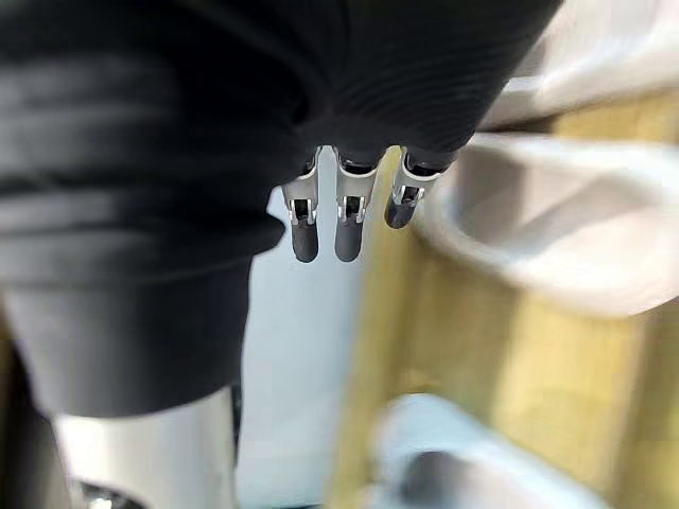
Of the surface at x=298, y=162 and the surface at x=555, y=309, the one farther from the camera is the surface at x=555, y=309.
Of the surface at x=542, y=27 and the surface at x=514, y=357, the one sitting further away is the surface at x=514, y=357.
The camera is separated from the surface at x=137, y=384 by 4.5 centimeters.
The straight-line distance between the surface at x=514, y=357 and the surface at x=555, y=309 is 4.7 centimeters.
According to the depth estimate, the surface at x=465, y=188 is 25.1 centimeters from the camera.
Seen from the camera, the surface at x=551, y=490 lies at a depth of 18.8 centimeters.
